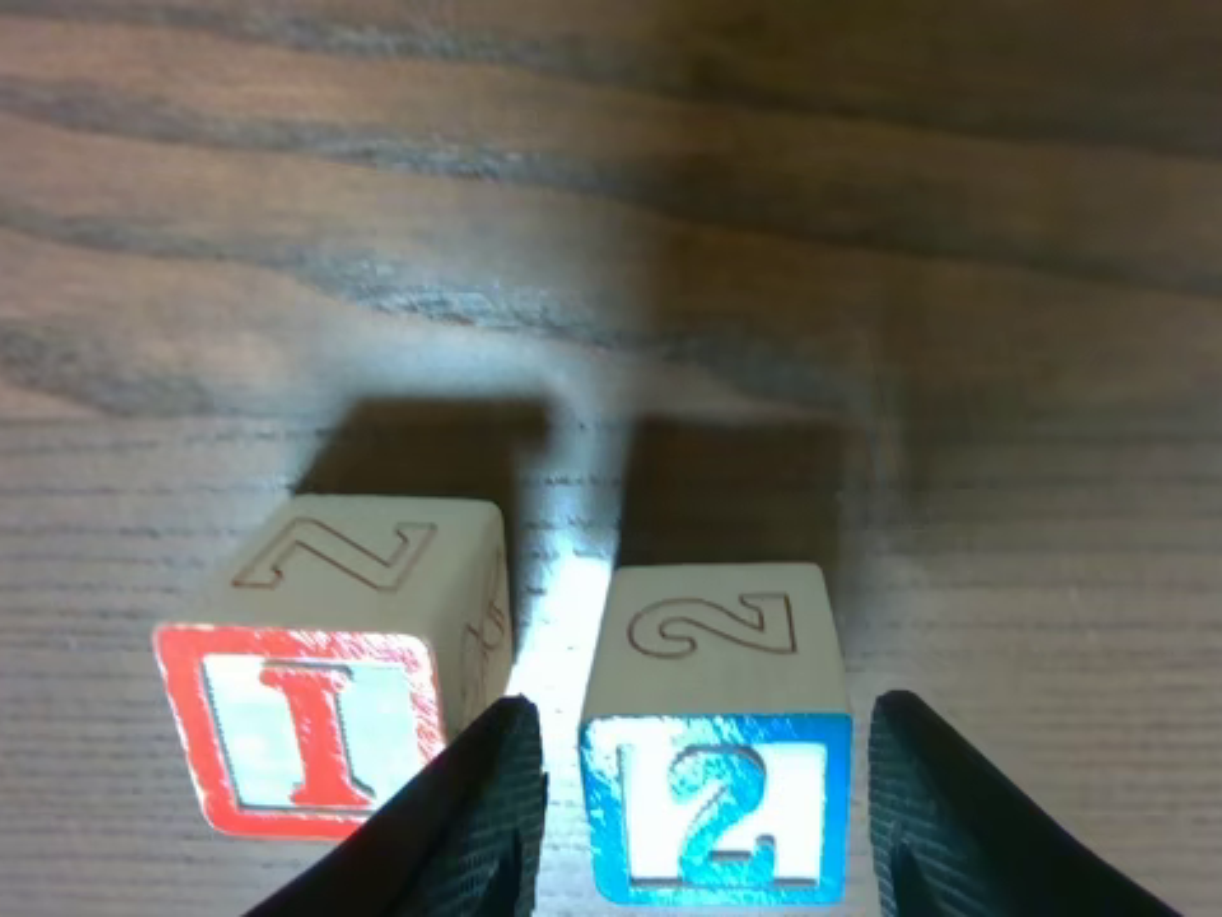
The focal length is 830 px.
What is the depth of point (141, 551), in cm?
11.6
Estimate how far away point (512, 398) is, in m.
0.105
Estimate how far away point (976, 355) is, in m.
0.102
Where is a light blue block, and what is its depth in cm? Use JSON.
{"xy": [716, 788], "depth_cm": 8.6}
